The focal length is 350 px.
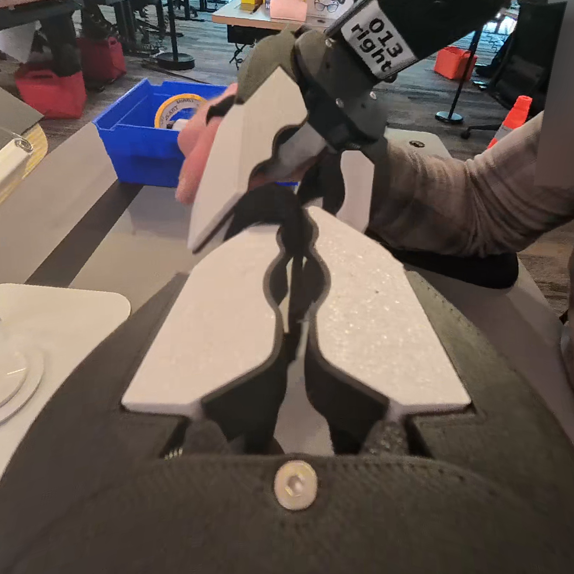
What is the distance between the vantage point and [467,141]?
2.602m

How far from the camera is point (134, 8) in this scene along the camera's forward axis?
340.5 centimetres

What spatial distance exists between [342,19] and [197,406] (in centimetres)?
21.2

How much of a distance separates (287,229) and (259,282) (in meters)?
0.029

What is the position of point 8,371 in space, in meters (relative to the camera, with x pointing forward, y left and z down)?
(0.323, 0.237, 0.068)

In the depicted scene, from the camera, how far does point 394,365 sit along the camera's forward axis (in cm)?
7.2

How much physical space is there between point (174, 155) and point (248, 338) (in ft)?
1.618

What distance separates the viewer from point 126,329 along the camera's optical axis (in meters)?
0.081

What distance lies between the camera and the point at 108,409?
67 millimetres

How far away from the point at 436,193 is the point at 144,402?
1.229 feet

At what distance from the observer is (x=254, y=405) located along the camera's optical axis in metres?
0.073

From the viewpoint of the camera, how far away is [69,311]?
14.86 inches

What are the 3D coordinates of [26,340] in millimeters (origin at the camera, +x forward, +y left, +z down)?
(348, 243, 45)

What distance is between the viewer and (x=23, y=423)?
0.303 meters

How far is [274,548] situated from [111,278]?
0.422 m

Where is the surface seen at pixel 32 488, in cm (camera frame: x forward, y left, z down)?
(5.8, 3.7, 2.9)

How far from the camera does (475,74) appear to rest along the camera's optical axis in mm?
3843
